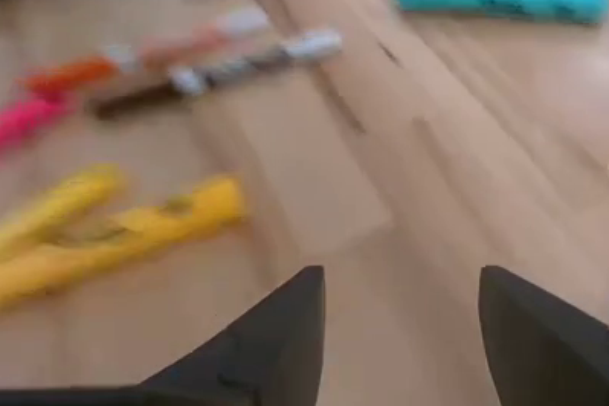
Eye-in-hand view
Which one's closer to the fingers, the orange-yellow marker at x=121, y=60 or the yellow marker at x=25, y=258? the yellow marker
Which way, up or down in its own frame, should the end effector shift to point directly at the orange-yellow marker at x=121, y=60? up
